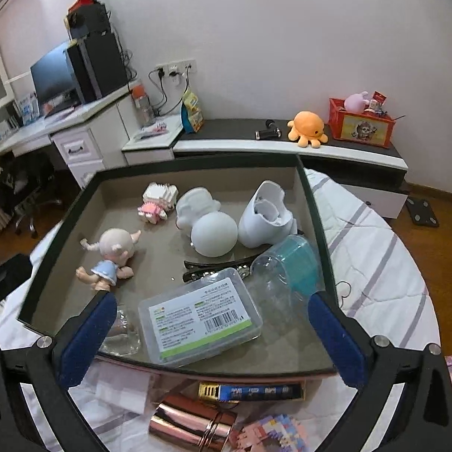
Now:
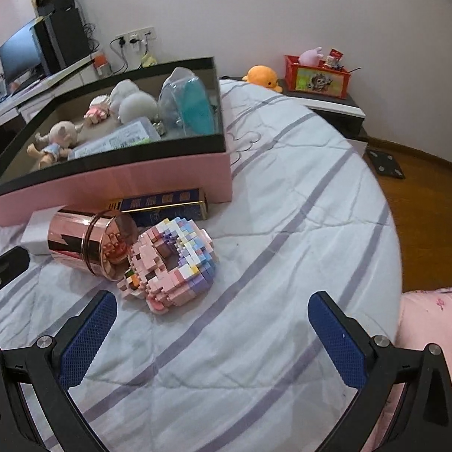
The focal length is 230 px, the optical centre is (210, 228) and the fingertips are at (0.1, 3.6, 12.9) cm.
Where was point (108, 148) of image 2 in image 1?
[198, 323]
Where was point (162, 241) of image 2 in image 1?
[269, 439]
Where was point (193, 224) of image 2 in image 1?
[297, 425]
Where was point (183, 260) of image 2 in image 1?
out of view
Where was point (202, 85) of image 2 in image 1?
[310, 249]
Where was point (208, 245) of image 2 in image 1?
[308, 444]
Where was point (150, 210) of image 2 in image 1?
[252, 401]
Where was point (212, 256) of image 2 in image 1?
[307, 447]
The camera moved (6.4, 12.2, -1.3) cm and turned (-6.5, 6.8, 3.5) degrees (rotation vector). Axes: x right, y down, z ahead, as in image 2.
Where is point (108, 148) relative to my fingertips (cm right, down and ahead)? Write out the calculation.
In image 1: (198, 323)
Lens distortion: too large to triangulate
Depth ≈ 17.9 cm
Right of the camera ≈ -9.0 cm
Down from the camera ≈ -7.1 cm
Offset = (right, down, depth) - fingertips = (-9.0, -7.1, 17.9) - (0.1, 3.6, 12.9) = (-9.1, -10.7, 5.0) cm
Is that point where the fingertips would close? no
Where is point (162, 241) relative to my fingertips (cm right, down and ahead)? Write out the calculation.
In image 1: (269, 439)
Lens distortion: too large to triangulate
Depth ≈ 13.7 cm
Right of the camera = (x - centre x) · depth / focal length = (162 - 210) · 13.7 / 230 = -2.9 cm
Down from the camera = (y - centre y) · depth / focal length = (241 - 228) · 13.7 / 230 = 0.8 cm
Offset = (right, down, depth) - fingertips = (-2.9, 0.8, 13.7) - (0.1, 3.6, 12.9) = (-3.0, -2.8, 0.8) cm
Is that point where the fingertips would close? no
